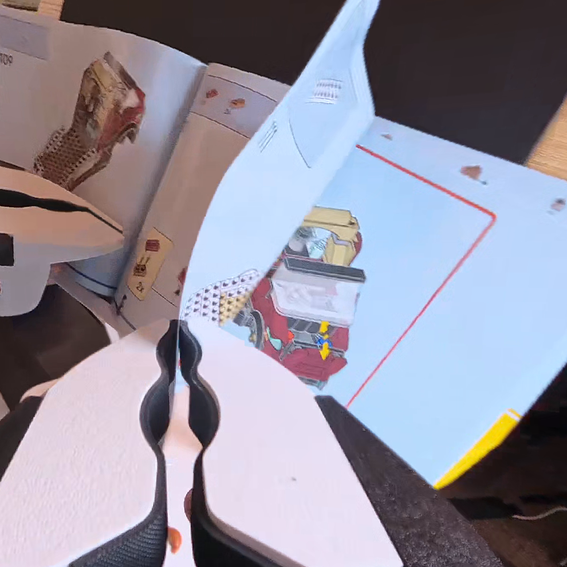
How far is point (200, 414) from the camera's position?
9.9 centimetres

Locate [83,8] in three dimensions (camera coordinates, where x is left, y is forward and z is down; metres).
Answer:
(0.127, 0.289, -0.164)

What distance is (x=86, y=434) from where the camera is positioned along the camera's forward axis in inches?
2.99

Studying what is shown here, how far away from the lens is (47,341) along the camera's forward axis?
0.441 metres

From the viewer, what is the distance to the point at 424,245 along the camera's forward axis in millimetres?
186

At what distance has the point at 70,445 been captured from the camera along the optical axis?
73 mm

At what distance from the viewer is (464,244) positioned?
0.597ft

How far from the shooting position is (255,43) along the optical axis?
0.745 ft

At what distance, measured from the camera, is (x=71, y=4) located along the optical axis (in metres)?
0.296

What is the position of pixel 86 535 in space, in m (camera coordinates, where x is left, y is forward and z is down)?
(0.029, 0.058, 0.037)

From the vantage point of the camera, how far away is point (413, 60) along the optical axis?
0.197 meters
